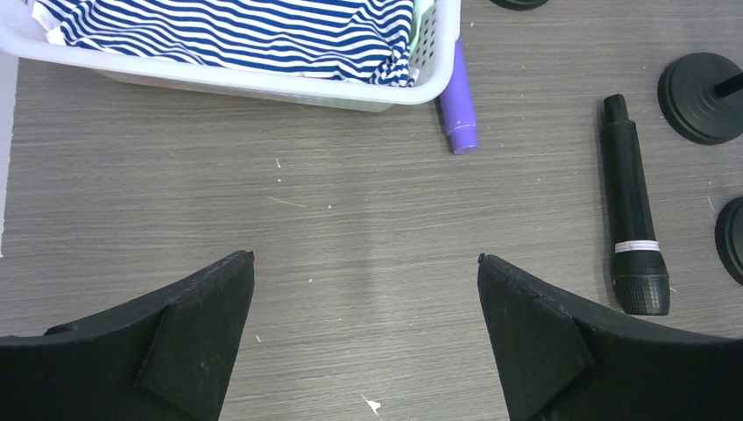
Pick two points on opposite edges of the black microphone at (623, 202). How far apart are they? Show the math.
True size ≈ 21.3 cm
Edges: (604, 115), (648, 314)
Apparent size = √((648 - 604)² + (314 - 115)²) = 204 px
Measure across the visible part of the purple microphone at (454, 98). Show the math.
True size ≈ 3.1 cm
Edges: (439, 101), (470, 95)
Apparent size = √((470 - 439)² + (101 - 95)²) = 32 px
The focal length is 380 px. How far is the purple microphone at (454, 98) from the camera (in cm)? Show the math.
Distance from the camera = focal length · true size / apparent size = 380 · 3.1 / 32 = 36.8 cm
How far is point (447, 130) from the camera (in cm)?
38.6
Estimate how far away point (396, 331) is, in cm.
35.8
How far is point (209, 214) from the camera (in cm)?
35.8
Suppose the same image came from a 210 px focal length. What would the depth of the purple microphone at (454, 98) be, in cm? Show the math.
Distance from the camera = focal length · true size / apparent size = 210 · 3.1 / 32 = 20.3 cm
